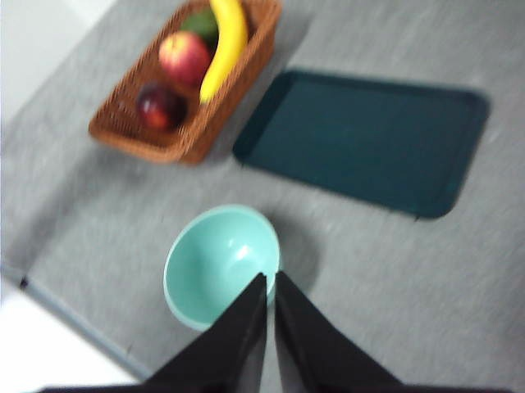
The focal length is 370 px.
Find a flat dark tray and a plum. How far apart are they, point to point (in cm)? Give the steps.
Flat dark tray: pixel (365, 139), depth ≈ 42.0 cm
Plum: pixel (160, 107), depth ≈ 49.7 cm
Offset across the image ≈ 26.1 cm
Depth offset = 49.7 − 42.0 = 7.7 cm
Straight-line distance = √(offset across the image² + depth offset²) = √(26.1² + 7.7²) = 27.2 cm
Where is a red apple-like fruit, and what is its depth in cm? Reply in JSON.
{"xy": [184, 57], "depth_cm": 51.7}
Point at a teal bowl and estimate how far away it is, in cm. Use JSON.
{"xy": [220, 264], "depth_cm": 39.8}
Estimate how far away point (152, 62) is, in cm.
56.9
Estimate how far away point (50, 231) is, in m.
0.537
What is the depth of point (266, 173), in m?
0.451
